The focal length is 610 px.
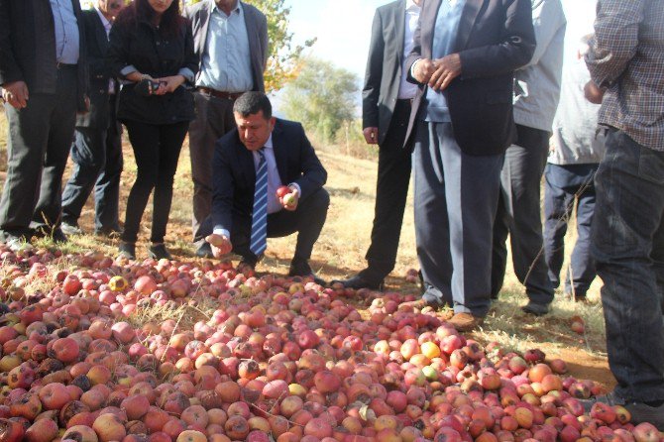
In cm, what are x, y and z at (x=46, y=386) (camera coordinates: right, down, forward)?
(-104, 60, 221)

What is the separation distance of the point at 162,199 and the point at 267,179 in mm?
932

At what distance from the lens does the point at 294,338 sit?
3.02 metres

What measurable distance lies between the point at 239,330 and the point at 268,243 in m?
3.26

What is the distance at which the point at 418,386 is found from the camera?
9.17 feet

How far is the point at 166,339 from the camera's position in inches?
116

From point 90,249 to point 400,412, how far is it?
3158 millimetres

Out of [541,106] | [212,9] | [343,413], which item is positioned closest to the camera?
[343,413]

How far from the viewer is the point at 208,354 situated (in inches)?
106

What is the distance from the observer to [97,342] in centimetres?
269

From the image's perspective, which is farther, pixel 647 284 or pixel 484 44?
pixel 484 44

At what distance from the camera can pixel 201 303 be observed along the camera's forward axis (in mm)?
3574

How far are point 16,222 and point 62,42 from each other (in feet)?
4.47

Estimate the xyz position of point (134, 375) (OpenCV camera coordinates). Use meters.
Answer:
(-0.81, 0.63, 2.51)

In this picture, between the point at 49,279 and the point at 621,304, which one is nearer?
the point at 621,304

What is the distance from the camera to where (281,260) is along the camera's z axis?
5453 mm

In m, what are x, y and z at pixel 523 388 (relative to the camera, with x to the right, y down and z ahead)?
(0.89, 0.78, 2.84)

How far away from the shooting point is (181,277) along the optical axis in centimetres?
391

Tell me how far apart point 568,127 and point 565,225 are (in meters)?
0.74

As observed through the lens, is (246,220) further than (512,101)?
Yes

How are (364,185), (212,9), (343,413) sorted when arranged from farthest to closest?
(364,185) → (212,9) → (343,413)

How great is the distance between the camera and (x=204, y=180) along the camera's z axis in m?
5.25

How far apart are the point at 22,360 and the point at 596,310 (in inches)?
143
